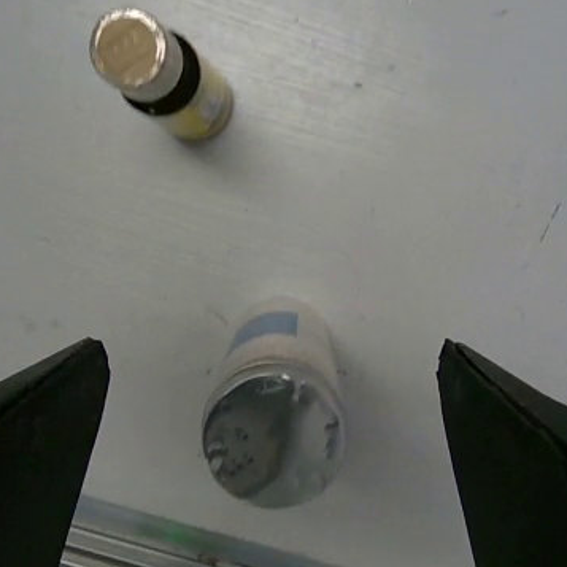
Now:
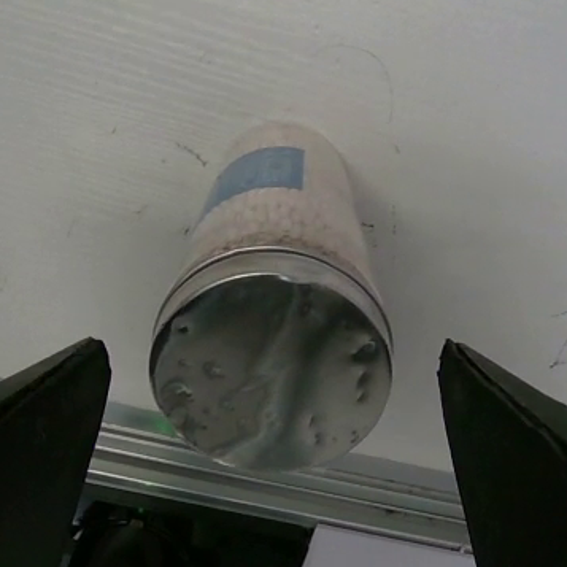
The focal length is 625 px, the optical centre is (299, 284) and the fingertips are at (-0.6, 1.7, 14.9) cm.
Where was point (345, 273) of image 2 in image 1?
[324, 383]
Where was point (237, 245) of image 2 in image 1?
[256, 361]
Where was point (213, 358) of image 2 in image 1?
[241, 426]
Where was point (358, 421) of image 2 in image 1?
[326, 471]
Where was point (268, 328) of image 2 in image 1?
[275, 409]
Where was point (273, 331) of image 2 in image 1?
[279, 410]
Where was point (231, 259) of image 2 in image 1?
[252, 369]
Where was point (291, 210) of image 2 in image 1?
[289, 348]
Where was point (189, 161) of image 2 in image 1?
[216, 320]
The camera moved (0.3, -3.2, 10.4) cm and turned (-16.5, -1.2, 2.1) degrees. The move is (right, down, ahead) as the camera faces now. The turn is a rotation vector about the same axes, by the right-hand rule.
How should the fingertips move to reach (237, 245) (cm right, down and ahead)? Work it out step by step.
Match in image 1: (256, 361)
Lens distortion: small
With the camera's turn undone = (256, 361) rotated by (16.5, 1.2, -2.1) degrees = (269, 181)
Shift in y = 181 − 245 = -64 px
Pixels from centre = 181 − 284 = -103 px
Depth = (focal length × move down − pixels from centre × move ahead) ÷ shift = (625 × (-3.2) − (-103) × 10.4) ÷ (-64) = (-2000 − (-1071.2)) ÷ (-64) = -928.8 ÷ (-64) = 14.5 cm
Right of the camera = (x − centre x) × depth ÷ focal length = (237 − 299) × 14.5 ÷ 625 = -1.4 cm
Down from the camera = (y − centre y) × depth ÷ focal length = (245 − 284) × 14.5 ÷ 625 = -0.9 cm
Offset = (right, down, depth) − fingertips = (-1.4, -0.9, 14.5) − (-0.6, 1.7, 14.9) = (-0.8, -2.6, -0.4) cm
If I closed now, would that point be between the fingertips? no
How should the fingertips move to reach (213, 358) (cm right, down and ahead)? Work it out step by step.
Match in image 1: (241, 426)
Lens distortion: small
With the camera's turn undone = (241, 426) rotated by (16.5, 1.2, -2.1) degrees = (257, 245)
Shift in y = 245 − 358 = -113 px
Pixels from centre = 245 − 284 = -39 px
Depth = (focal length × move down − pixels from centre × move ahead) ÷ shift = (625 × (-3.2) − (-39) × 10.4) ÷ (-113) = (-2000 − (-405.6)) ÷ (-113) = -1594.4 ÷ (-113) = 14.1 cm
Right of the camera = (x − centre x) × depth ÷ focal length = (213 − 299) × 14.1 ÷ 625 = -1.9 cm
Down from the camera = (y − centre y) × depth ÷ focal length = (358 − 284) × 14.1 ÷ 625 = 1.7 cm
Offset = (right, down, depth) − fingertips = (-1.9, 1.7, 14.1) − (-0.6, 1.7, 14.9) = (-1.3, 0.0, -0.8) cm
If I closed now, would that point be between the fingertips? yes
